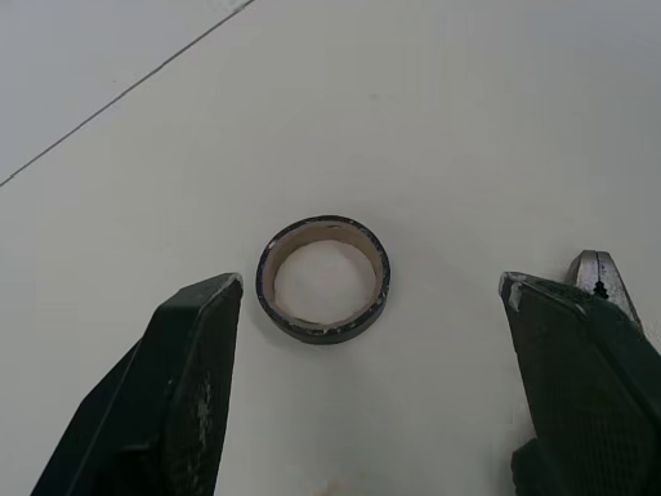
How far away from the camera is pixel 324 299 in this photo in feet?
0.538

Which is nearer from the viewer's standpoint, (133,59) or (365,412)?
(365,412)

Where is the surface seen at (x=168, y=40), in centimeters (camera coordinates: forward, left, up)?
(21.9, 7.1, 9.1)

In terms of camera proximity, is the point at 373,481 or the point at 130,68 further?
the point at 130,68

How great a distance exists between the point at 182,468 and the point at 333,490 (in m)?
0.085

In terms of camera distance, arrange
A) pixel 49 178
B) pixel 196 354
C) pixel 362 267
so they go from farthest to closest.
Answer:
pixel 49 178 > pixel 362 267 > pixel 196 354

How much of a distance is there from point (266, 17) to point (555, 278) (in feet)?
0.525

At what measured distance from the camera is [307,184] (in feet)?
0.596

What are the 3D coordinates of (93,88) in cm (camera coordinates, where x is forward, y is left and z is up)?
(21.2, 10.0, 6.8)

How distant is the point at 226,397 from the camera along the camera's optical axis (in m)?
0.090

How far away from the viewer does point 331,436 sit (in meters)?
0.145

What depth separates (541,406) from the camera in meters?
0.085

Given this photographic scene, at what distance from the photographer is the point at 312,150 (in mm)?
188

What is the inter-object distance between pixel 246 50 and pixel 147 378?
0.178 m

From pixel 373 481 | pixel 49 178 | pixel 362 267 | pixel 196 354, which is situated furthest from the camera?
pixel 49 178

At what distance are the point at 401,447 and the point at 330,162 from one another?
0.099 m

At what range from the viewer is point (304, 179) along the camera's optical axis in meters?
0.183

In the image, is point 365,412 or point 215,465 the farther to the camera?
point 365,412

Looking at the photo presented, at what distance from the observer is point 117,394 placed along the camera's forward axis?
65 mm

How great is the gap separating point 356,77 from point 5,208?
0.145m

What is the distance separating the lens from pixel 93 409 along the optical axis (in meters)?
0.064

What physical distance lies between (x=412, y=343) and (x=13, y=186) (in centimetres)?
16.4

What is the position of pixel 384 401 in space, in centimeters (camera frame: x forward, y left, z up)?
(14.8, -1.6, -4.5)
